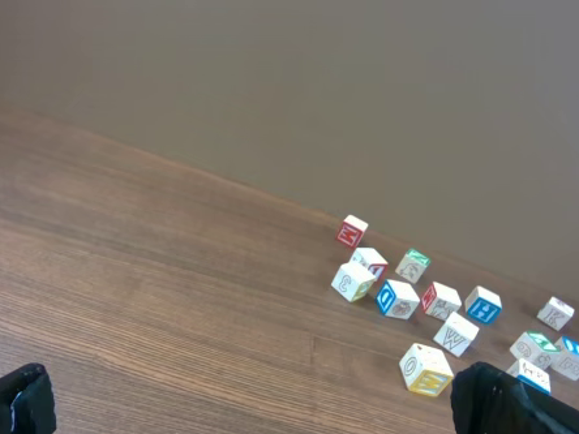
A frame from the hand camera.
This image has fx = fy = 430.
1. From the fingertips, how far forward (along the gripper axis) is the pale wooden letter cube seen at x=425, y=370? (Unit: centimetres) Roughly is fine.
20
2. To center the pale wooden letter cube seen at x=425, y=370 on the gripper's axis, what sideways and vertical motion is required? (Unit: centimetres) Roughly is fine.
right 14; down 19
